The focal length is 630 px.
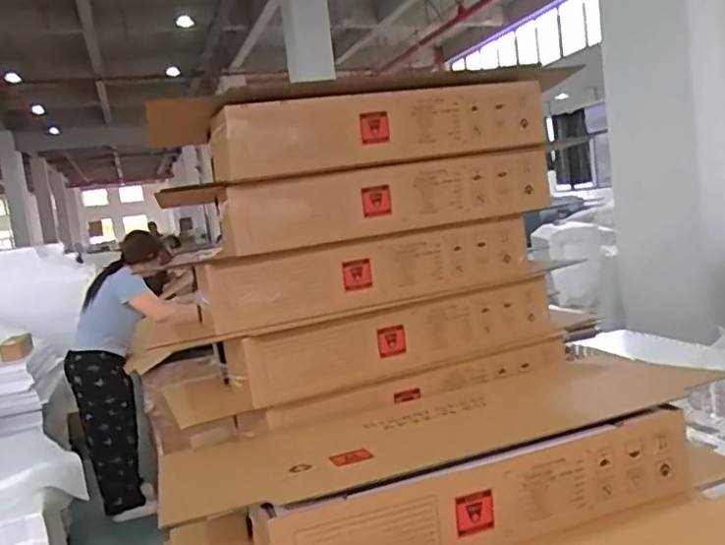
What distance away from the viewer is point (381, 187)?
172.4cm

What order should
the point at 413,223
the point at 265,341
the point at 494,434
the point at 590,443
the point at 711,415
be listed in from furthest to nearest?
the point at 711,415, the point at 413,223, the point at 265,341, the point at 494,434, the point at 590,443

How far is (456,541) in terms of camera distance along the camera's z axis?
1.202 meters

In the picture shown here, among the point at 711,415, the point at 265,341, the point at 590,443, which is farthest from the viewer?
the point at 711,415

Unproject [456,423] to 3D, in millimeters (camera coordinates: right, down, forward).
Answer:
(227, 365, 1517)

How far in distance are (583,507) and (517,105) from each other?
1.144 metres

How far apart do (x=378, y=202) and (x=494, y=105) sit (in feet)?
1.487

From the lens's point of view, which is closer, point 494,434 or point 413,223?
point 494,434

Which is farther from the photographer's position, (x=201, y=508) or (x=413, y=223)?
(x=413, y=223)

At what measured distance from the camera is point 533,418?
160.5cm

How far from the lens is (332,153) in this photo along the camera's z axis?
5.910ft

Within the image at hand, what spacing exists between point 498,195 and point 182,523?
125.3 centimetres

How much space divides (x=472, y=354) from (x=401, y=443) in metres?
0.427

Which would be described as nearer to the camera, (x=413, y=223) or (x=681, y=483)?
(x=681, y=483)

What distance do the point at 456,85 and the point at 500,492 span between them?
43.26 inches

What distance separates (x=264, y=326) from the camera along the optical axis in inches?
68.91

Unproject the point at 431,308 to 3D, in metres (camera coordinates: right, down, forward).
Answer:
(0.193, 0.100, 1.750)

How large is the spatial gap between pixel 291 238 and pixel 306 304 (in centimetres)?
19.8

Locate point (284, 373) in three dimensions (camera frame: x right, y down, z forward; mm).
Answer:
(-204, 263, 1642)

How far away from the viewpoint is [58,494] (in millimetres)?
1838

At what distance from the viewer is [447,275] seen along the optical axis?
182.7cm

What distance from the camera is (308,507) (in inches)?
44.28

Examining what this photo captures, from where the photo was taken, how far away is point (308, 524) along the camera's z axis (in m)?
1.121
